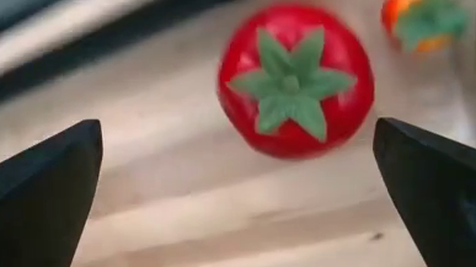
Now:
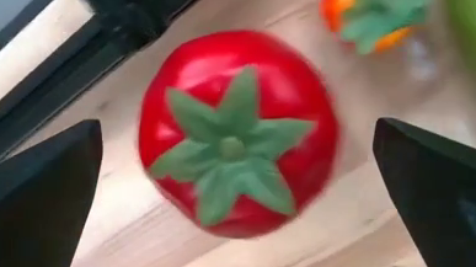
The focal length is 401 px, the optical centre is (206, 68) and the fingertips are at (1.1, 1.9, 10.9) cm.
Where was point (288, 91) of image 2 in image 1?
[343, 55]
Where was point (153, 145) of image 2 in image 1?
[233, 68]
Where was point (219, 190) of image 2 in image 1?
[275, 110]
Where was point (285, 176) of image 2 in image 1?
[325, 114]
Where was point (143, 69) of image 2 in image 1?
[224, 21]
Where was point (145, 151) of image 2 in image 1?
[226, 71]
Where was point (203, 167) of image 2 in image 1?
[266, 93]
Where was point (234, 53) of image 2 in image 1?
[311, 16]
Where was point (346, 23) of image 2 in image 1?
[398, 24]
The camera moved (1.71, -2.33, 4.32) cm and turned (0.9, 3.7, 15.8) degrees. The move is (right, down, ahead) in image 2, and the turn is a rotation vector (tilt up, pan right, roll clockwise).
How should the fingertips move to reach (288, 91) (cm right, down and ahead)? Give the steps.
In image 1: (343, 55)
Lens distortion: small
Corrected for the turn = (343, 55) rotated by (-0.9, -3.7, -15.8) degrees = (307, 29)
Parallax in y = 29 − 91 = -62 px
Pixels from centre = 29 − 68 = -39 px
Depth = (focal length × move down − pixels from centre × move ahead) / parallax = (401 × (-2.33) − (-39) × 4.32) / (-62) = (-934.33 − (-168.48)) / (-62) = -765.85 / (-62) = 12.4 cm
Right of the camera = (x − centre x) × depth / focal length = (288 − 206) × 12.4 / 401 = 2.5 cm
Down from the camera = (y − centre y) × depth / focal length = (91 − 68) × 12.4 / 401 = 0.7 cm
From the fingertips = (right, down, depth) − fingertips = (2.5, 0.7, 12.4) − (1.1, 1.9, 10.9) = (1.4, -1.2, 1.5) cm
Is that point where the fingertips would close? no
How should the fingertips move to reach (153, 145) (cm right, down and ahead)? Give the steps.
In image 1: (233, 68)
Lens distortion: small
Corrected for the turn = (233, 68) rotated by (-0.9, -3.7, -15.8) degrees = (207, 70)
Parallax in y = 70 − 145 = -75 px
Pixels from centre = 70 − 68 = 2 px
Depth = (focal length × move down − pixels from centre × move ahead) / parallax = (401 × (-2.33) − 2 × 4.32) / (-75) = (-934.33 − 8.64) / (-75) = -942.97 / (-75) = 12.6 cm
Right of the camera = (x − centre x) × depth / focal length = (153 − 206) × 12.6 / 401 = -1.7 cm
Down from the camera = (y − centre y) × depth / focal length = (145 − 68) × 12.6 / 401 = 2.4 cm
From the fingertips = (right, down, depth) − fingertips = (-1.7, 2.4, 12.6) − (1.1, 1.9, 10.9) = (-2.8, 0.5, 1.7) cm
Is that point where the fingertips would close? maybe
